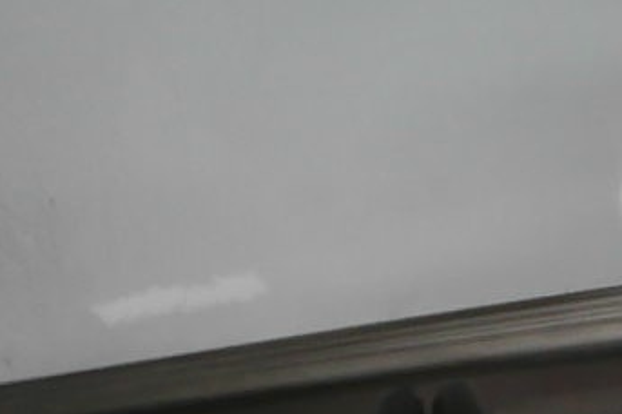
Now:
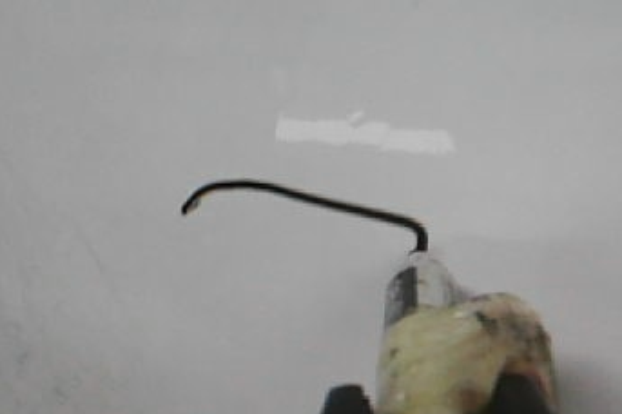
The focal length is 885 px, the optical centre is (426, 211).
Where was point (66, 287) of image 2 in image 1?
out of view
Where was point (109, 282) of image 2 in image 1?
out of view
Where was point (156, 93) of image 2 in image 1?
out of view
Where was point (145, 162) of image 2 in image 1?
out of view
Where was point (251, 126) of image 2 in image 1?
out of view
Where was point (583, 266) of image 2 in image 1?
out of view
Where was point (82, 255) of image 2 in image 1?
out of view
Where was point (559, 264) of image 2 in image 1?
out of view
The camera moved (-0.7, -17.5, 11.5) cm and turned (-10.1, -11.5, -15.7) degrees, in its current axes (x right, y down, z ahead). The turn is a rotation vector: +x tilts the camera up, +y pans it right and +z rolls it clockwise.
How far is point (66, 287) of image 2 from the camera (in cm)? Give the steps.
Match in image 1: out of view, so can't triangulate
Depth ≈ 27.3 cm
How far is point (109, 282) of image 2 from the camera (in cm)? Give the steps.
Match in image 1: out of view, so can't triangulate
Depth ≈ 26.2 cm
